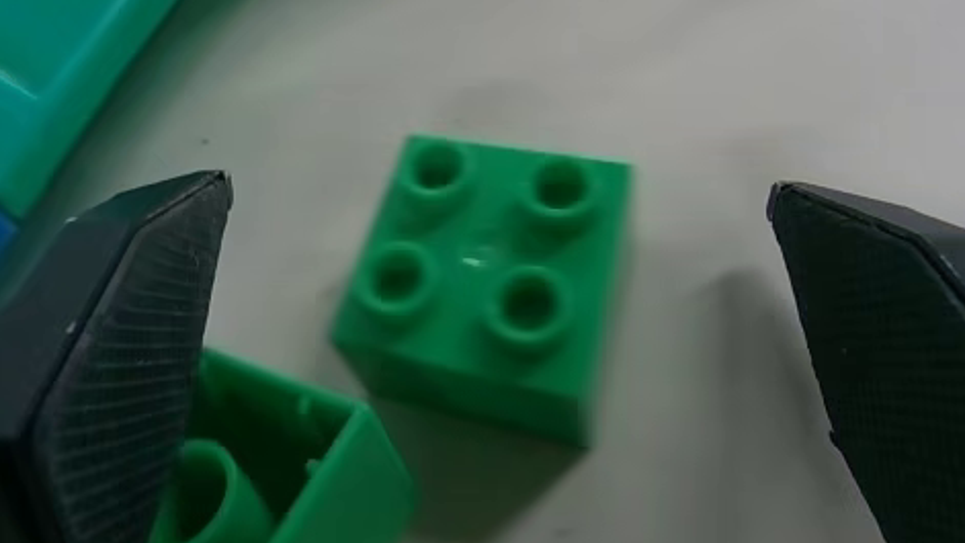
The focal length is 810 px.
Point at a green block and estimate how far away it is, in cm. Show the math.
Location: (476, 306)
Endpoints: (456, 413), (503, 149)
Apparent size = sqrt((503 - 456)^2 + (413 - 149)^2) = 268 px
True size ≈ 3.6 cm
Distance from the camera = focal length * true size / apparent size = 810 * 3.6 / 268 = 10.9 cm
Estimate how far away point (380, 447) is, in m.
0.096
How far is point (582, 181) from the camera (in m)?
0.105
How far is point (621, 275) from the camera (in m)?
0.117
